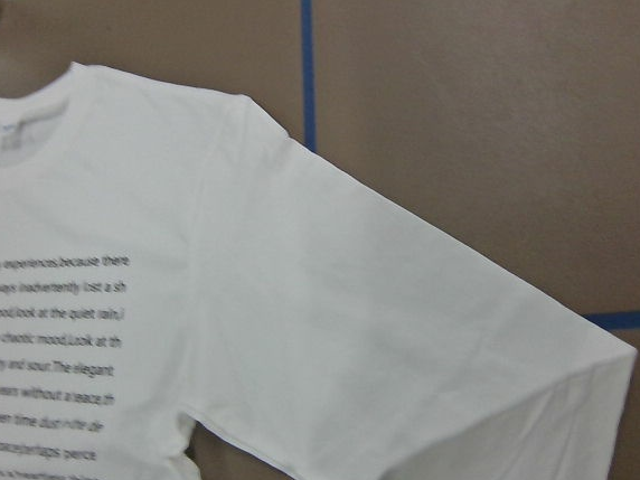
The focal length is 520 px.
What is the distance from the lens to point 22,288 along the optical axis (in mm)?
423

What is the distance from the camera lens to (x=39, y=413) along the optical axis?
1.284 feet

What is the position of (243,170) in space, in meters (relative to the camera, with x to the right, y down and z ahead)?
(-0.057, -0.052, 0.387)

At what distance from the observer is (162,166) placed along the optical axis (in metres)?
0.413

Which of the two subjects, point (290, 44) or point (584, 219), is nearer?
point (584, 219)

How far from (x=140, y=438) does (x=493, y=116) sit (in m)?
0.333

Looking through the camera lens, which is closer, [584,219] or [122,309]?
[584,219]

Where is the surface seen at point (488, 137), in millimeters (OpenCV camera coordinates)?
(114, -70, 354)

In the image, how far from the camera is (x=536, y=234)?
32.8cm

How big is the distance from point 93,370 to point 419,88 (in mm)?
319

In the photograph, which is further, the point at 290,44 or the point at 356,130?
the point at 290,44

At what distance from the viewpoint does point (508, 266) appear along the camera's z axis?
1.077ft

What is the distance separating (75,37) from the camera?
0.489 m

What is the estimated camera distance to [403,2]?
40.2 cm

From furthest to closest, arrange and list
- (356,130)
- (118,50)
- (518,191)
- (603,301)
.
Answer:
(118,50), (356,130), (518,191), (603,301)

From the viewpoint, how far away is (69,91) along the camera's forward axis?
45.3cm

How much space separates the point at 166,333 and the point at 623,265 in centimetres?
30.4

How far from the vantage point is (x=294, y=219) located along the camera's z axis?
0.366 m

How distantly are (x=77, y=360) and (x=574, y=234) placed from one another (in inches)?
14.24

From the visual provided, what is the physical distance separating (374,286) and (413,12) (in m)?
0.214

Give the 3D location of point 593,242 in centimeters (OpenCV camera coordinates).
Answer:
(16.6, 0.1, 31.6)

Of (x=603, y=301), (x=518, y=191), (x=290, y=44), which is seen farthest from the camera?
(x=290, y=44)

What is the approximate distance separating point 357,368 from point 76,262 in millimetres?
244
